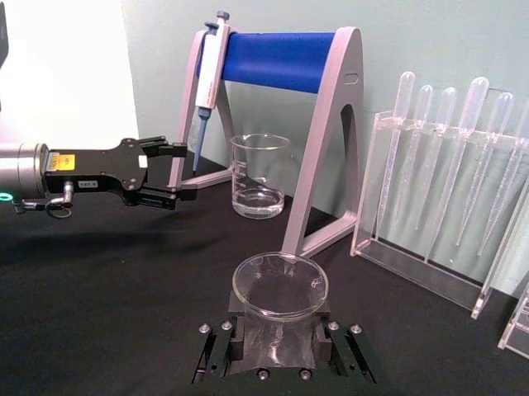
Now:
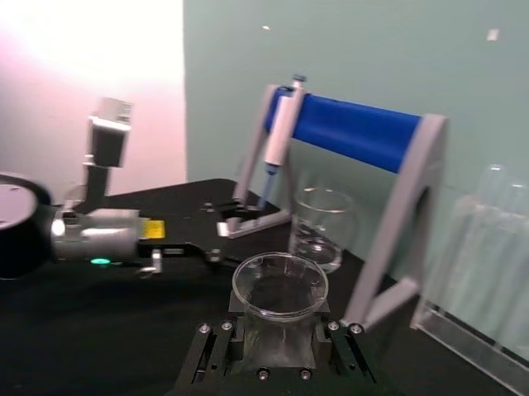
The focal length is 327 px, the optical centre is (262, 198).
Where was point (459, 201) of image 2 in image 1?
[379, 116]
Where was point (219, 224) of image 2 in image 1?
[140, 157]
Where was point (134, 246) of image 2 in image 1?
[41, 178]
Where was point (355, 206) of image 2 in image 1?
[296, 151]
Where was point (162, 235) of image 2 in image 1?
[72, 167]
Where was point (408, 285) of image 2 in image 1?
[347, 218]
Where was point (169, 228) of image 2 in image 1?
[80, 161]
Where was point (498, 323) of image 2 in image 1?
[432, 243]
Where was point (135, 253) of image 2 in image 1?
[42, 186]
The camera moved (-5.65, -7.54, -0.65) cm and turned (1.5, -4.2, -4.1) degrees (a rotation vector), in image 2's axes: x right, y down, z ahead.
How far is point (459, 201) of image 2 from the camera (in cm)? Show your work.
In image 1: (379, 116)
Lens distortion: small
Corrected for the turn = (379, 116) rotated by (-1.5, 4.2, 4.1) degrees = (411, 132)
Shift in y = 132 - 201 = -69 px
Pixels from centre = 132 - 198 = -66 px
Depth = (focal length * move down - pixels from centre * move ahead) / shift = (327 * (-7.54) - (-66) * (-0.65)) / (-69) = (-2465.58 - 42.9) / (-69) = -2508.48 / (-69) = 36.4 cm
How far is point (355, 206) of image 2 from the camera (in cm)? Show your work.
In image 1: (296, 151)
Lens distortion: small
Corrected for the turn = (296, 151) rotated by (-1.5, 4.2, 4.1) degrees = (323, 163)
Shift in y = 163 - 206 = -43 px
Pixels from centre = 163 - 198 = -35 px
Depth = (focal length * move down - pixels from centre * move ahead) / shift = (327 * (-7.54) - (-35) * (-0.65)) / (-43) = (-2465.58 - 22.75) / (-43) = -2488.33 / (-43) = 57.9 cm
